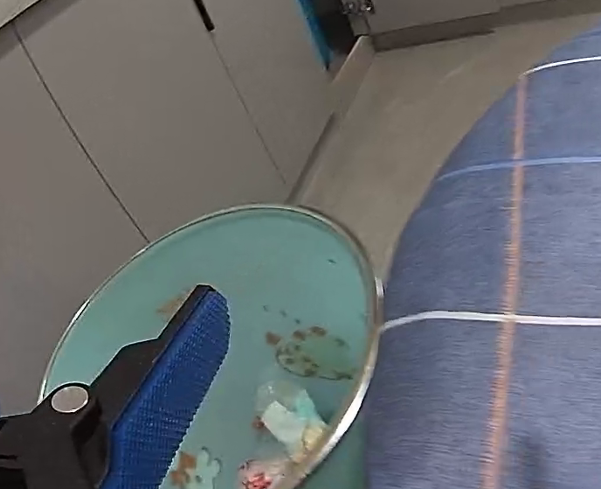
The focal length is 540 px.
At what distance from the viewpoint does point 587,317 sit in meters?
0.177

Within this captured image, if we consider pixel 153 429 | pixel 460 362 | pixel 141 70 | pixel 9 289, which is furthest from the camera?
pixel 141 70

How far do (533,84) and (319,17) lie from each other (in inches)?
65.23

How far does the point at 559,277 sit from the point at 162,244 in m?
0.261

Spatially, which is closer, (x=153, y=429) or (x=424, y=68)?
(x=153, y=429)

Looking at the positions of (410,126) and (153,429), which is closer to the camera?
(153,429)

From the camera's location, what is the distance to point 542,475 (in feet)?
0.470

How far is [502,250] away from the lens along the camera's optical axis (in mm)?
213

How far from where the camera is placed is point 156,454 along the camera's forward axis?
87mm

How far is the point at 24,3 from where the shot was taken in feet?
1.999

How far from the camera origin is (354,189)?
1321mm

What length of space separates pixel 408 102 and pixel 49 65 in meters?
1.087

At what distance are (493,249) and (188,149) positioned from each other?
0.820 m

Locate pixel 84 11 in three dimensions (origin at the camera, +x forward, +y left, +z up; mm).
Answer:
(728, 348, 331)

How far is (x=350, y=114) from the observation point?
1588 millimetres

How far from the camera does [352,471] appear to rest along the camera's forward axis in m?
0.221

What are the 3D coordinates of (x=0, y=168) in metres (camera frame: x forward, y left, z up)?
(0.627, 0.399, 0.078)
